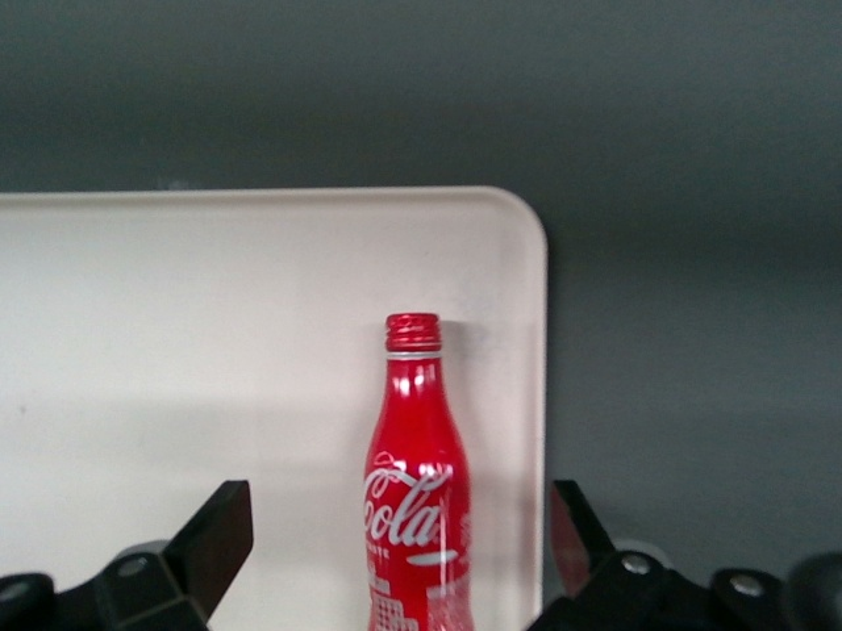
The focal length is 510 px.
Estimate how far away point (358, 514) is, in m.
0.286
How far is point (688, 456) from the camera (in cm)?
27.1
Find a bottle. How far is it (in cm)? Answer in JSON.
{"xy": [415, 473], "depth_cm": 23.9}
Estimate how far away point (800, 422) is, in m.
0.266
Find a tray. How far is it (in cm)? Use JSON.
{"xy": [199, 329], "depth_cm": 30.5}
